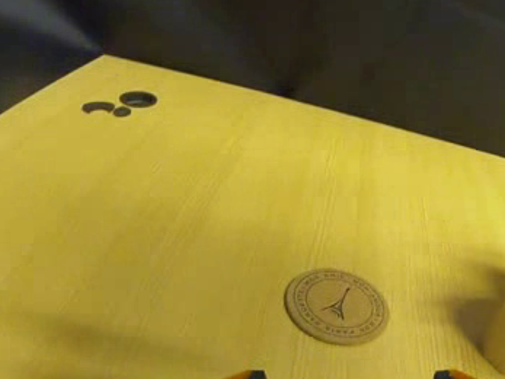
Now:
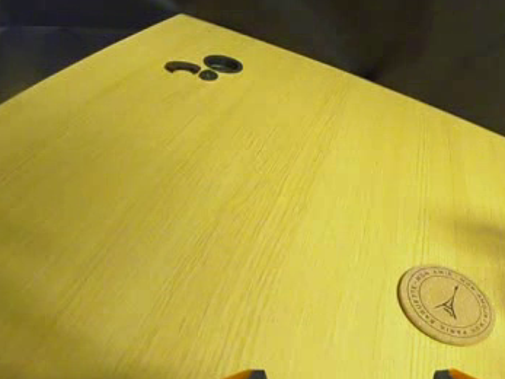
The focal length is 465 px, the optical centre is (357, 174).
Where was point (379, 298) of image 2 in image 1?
[268, 301]
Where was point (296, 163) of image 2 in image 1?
[198, 184]
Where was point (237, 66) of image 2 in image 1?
[152, 100]
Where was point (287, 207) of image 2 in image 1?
[186, 225]
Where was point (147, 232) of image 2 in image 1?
[59, 258]
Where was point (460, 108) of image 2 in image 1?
[373, 112]
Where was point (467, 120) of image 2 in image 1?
[383, 122]
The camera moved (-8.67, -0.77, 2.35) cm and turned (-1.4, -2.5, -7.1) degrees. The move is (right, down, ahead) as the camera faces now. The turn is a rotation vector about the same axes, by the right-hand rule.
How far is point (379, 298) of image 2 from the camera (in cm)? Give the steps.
Same point in image 1: (268, 301)
Lens distortion: too large to triangulate
Depth by eye ≈ 34.5 cm
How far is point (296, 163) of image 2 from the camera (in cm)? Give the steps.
Same point in image 1: (198, 184)
Lens distortion: too large to triangulate
Depth by eye ≈ 45.6 cm
